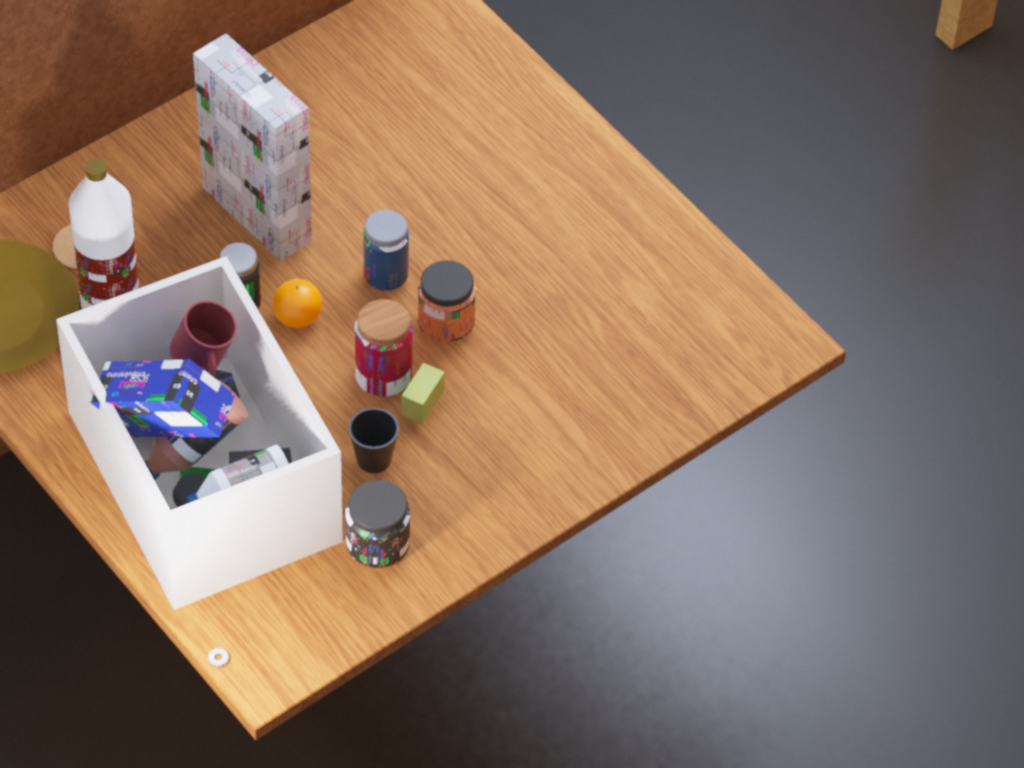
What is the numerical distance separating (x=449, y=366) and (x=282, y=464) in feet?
1.434

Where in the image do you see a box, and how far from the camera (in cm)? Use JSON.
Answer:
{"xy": [254, 146], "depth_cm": 488.5}

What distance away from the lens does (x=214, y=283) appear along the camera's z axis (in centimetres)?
477.5

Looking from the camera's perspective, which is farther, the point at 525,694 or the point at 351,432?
the point at 525,694

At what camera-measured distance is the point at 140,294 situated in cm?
471.7

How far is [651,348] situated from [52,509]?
1150 millimetres

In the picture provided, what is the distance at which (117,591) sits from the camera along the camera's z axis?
5435 millimetres

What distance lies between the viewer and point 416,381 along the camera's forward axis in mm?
4853

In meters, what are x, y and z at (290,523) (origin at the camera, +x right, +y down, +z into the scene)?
(-0.308, 0.194, 4.641)

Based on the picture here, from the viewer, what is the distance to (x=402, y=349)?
15.794 ft

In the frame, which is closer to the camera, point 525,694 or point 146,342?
point 146,342

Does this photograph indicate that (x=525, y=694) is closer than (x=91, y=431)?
No

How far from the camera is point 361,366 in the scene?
4853mm

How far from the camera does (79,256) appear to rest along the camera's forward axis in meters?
4.853

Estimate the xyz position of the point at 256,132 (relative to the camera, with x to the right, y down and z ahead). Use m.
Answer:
(-0.371, -0.365, 4.852)

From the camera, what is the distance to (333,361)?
16.177 feet

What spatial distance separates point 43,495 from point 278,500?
1.065 metres

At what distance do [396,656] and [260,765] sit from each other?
293 millimetres
